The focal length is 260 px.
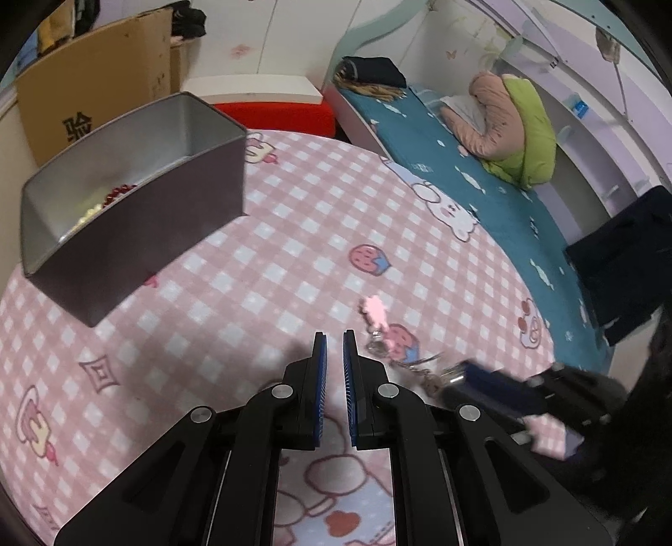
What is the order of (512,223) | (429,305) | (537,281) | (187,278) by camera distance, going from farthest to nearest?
(512,223), (537,281), (429,305), (187,278)

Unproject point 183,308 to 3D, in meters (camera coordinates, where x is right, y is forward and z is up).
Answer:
(-0.088, 0.137, -0.017)

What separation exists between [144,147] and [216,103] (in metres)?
0.991

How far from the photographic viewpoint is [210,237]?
163 mm

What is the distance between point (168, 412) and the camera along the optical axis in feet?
0.351

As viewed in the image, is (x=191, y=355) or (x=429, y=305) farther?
(x=429, y=305)

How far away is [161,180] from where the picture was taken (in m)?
0.097

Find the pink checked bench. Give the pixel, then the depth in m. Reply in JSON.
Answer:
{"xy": [294, 235], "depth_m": 0.183}

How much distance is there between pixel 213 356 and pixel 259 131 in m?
0.222

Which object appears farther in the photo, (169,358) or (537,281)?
(537,281)

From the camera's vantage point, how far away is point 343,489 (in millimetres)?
113

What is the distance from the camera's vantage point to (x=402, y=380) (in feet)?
0.508

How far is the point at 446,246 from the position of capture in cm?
22.7

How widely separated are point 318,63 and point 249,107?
1.821ft

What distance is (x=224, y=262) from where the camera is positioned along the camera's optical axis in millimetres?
158

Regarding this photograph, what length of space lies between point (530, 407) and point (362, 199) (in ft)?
0.668

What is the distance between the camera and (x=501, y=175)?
107.7cm

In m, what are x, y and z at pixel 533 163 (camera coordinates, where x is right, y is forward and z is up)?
(1.042, 0.939, 0.605)
